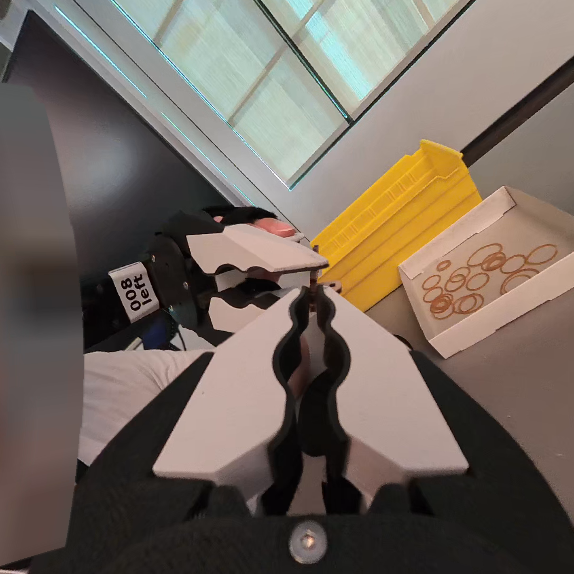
Which one's further back, the spot at (194, 65) or the spot at (128, 268)?
The spot at (194, 65).
Which one's further back, the spot at (366, 59) or the spot at (266, 171)?
The spot at (266, 171).
Which one's further back, the spot at (245, 277) or the spot at (308, 152)?
The spot at (308, 152).
